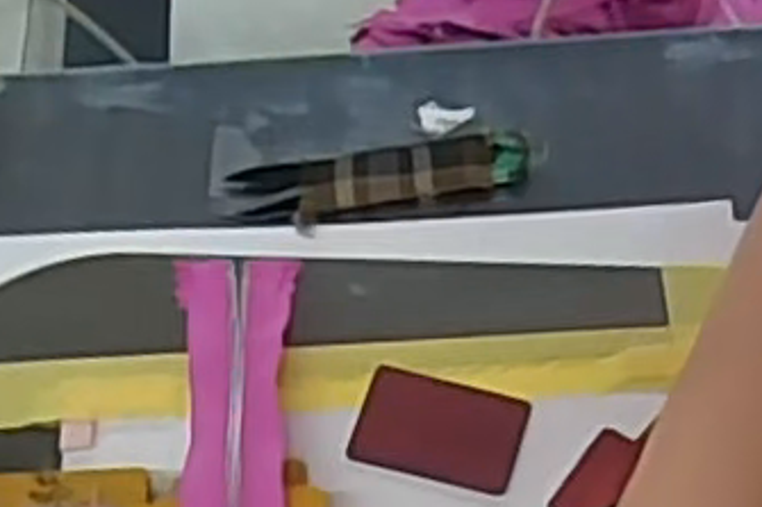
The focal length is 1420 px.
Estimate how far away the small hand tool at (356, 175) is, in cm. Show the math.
Opposite edges: (235, 209), (529, 157)
Real size across the view ≈ 10.5 cm
Size in pixels = √((529 - 235)² + (209 - 157)²) = 299 px
Distance = focal length × real size / size in pixels = 1420 × 10.5 / 299 = 49.9 cm
